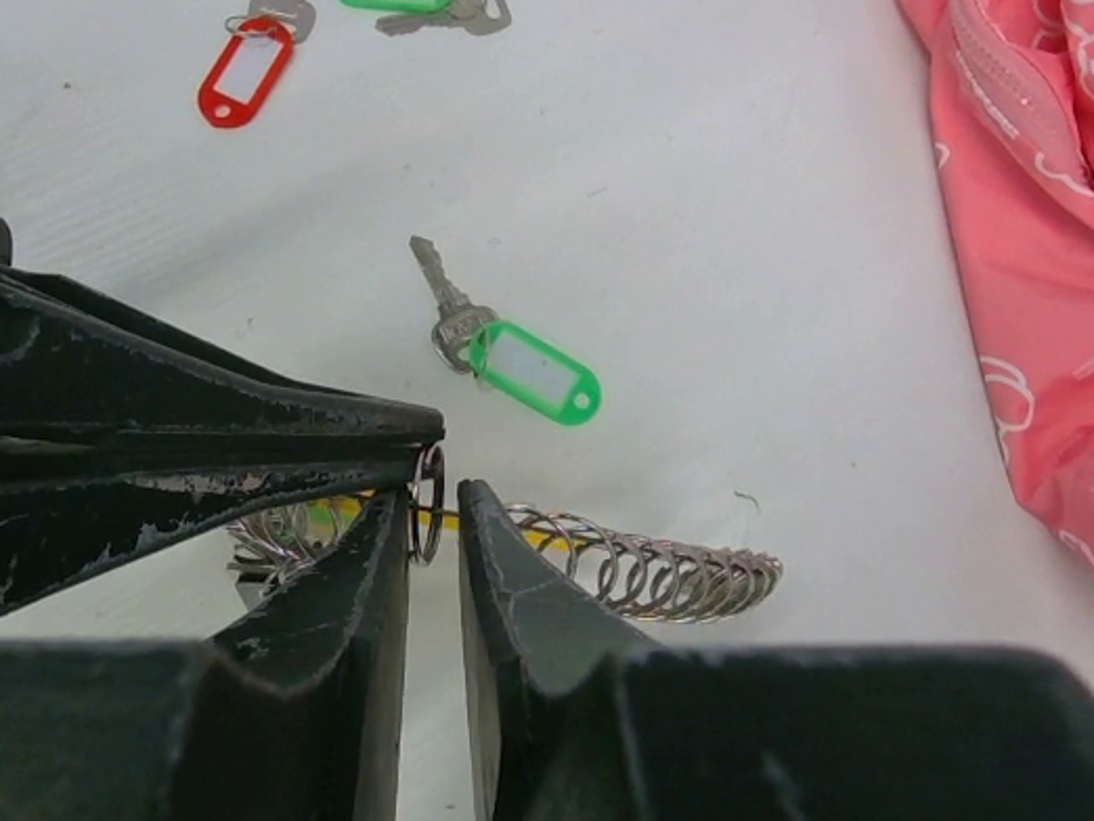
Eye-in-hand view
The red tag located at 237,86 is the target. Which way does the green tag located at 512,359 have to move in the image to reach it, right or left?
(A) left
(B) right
(A) left
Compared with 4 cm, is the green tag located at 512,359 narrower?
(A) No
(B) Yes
(B) Yes
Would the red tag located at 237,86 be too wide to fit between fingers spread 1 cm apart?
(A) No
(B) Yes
(B) Yes
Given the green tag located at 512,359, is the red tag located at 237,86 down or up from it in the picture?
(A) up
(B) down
(A) up
